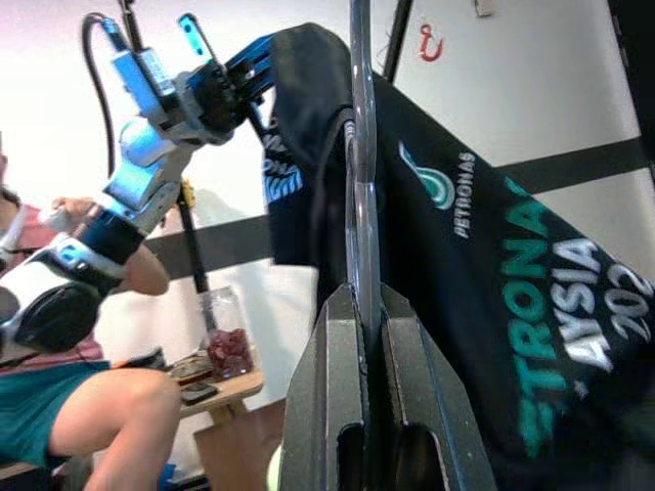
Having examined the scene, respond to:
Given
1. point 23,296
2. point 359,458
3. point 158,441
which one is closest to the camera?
point 359,458

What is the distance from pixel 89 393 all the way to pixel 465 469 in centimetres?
103.5

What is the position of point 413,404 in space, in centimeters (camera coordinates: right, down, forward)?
(1.4, 2.6, 6.7)

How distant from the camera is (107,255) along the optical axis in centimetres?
36.7

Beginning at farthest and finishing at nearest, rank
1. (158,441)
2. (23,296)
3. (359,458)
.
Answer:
1. (158,441)
2. (23,296)
3. (359,458)

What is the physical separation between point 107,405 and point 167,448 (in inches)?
6.21

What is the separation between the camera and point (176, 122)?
342 mm

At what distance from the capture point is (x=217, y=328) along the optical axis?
40.59 inches

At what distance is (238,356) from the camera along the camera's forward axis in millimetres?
1020

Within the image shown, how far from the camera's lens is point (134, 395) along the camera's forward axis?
86.0cm

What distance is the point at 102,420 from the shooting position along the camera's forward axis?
2.861 ft

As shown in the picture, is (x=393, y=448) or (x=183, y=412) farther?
(x=183, y=412)

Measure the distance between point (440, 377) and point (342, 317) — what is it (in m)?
0.021

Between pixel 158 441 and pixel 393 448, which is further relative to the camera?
pixel 158 441

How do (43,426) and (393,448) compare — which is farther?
(43,426)

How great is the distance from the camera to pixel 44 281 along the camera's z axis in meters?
0.337

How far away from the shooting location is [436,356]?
0.077m

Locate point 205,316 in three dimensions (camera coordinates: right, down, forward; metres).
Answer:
(-0.312, 0.191, 1.042)

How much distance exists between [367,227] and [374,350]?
0.026 metres

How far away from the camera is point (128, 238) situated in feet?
1.228

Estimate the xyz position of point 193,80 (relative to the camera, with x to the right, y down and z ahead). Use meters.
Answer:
(-0.110, -0.131, 0.335)

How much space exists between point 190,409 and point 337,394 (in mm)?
994

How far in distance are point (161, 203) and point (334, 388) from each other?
360mm
